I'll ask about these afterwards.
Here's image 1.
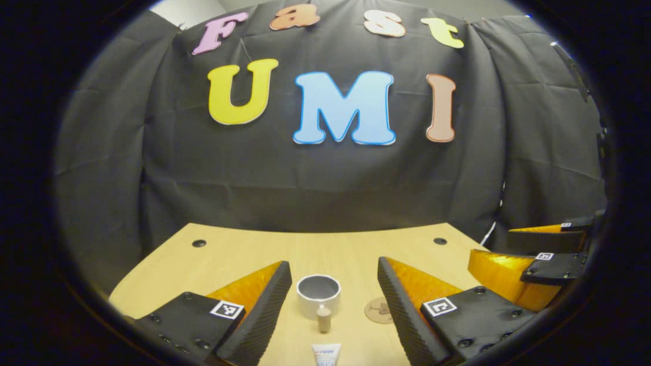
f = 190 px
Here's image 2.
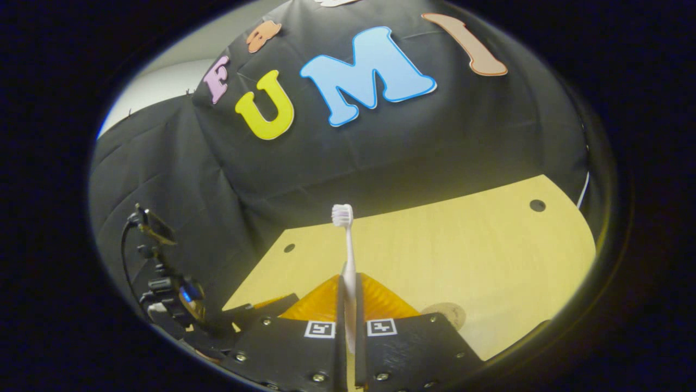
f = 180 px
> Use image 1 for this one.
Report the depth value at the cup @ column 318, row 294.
339 millimeters.
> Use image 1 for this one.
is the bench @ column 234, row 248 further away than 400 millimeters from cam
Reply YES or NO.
YES.
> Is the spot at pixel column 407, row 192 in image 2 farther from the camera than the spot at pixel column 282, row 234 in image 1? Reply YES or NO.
NO.
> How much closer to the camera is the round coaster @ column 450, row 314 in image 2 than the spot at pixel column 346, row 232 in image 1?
549 millimeters.
